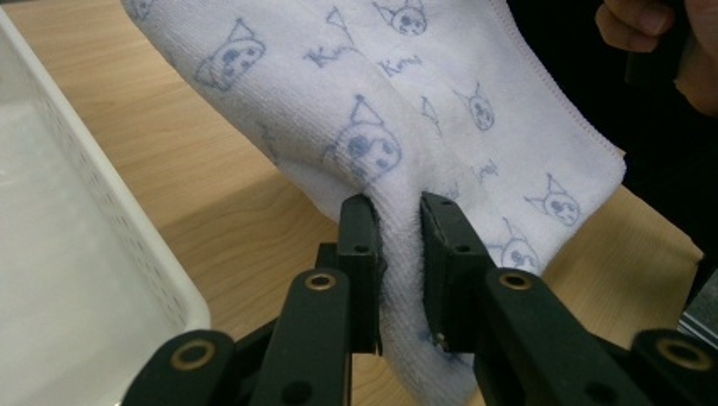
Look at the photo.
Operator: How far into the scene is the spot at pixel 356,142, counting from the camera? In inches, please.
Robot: 3.9
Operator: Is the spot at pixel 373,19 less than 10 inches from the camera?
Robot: Yes
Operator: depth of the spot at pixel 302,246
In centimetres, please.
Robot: 24.0
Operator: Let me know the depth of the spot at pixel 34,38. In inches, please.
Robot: 12.8
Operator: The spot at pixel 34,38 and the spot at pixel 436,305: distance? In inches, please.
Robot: 16.7
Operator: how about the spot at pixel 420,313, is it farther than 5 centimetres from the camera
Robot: Yes
